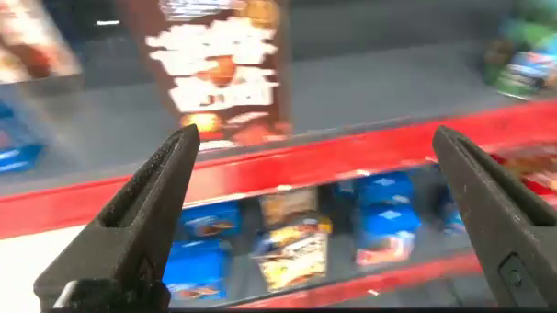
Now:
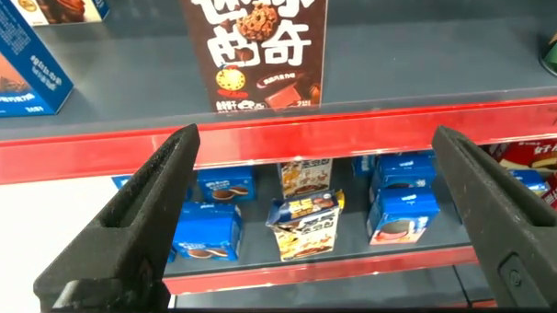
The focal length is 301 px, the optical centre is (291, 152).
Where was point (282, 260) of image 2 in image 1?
[273, 291]
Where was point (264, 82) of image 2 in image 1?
[235, 122]
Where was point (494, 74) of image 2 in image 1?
[447, 94]
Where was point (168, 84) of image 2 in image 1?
[145, 130]
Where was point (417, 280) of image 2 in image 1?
[412, 296]
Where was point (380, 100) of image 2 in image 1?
[346, 128]
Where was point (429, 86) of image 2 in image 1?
[390, 111]
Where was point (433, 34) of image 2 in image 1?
[390, 62]
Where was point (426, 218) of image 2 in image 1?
[409, 234]
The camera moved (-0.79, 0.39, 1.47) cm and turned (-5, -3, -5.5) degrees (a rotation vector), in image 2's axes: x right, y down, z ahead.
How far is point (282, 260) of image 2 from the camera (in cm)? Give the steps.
In image 1: (273, 291)
Lens distortion: small
Without the rotation = (273, 291) rotated by (5, 3, 5.5) degrees = (278, 258)
Shift in x = 278 − 282 = -4 px, too small to triangulate
Depth ≈ 56.9 cm
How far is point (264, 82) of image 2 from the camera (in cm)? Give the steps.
In image 1: (235, 122)
Lens distortion: small
Without the rotation = (235, 122) rotated by (5, 3, 5.5) degrees = (255, 91)
Shift in x = 255 − 264 = -9 px, too small to triangulate
Depth ≈ 23.2 cm
